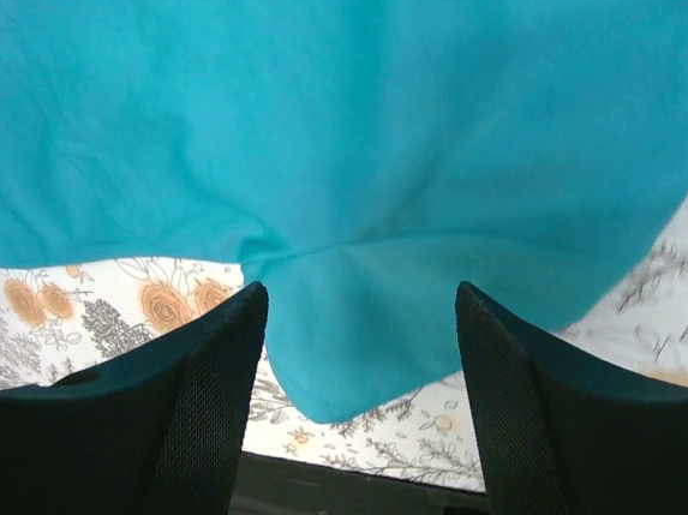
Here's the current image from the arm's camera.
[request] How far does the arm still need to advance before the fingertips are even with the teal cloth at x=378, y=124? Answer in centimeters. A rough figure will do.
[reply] 7 centimeters.
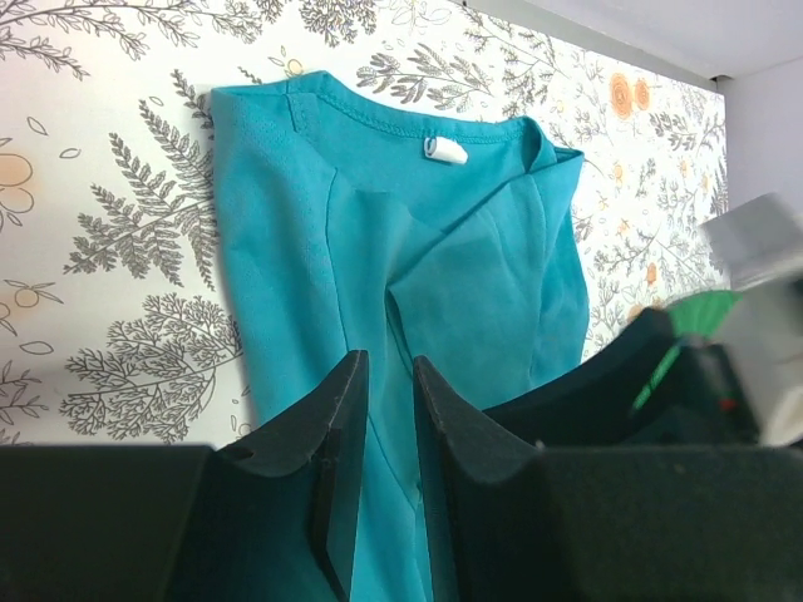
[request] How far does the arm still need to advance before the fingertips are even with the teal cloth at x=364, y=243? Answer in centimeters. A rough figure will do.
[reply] 10 centimeters.
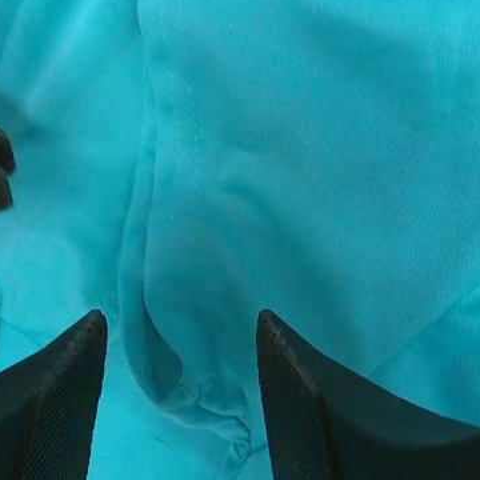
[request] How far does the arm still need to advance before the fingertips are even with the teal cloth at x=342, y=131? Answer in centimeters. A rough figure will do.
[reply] 4 centimeters.
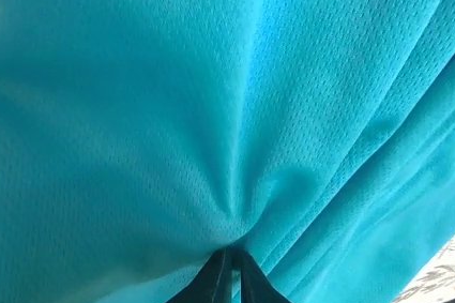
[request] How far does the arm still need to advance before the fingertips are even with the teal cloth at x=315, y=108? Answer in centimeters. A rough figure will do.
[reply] 2 centimeters.
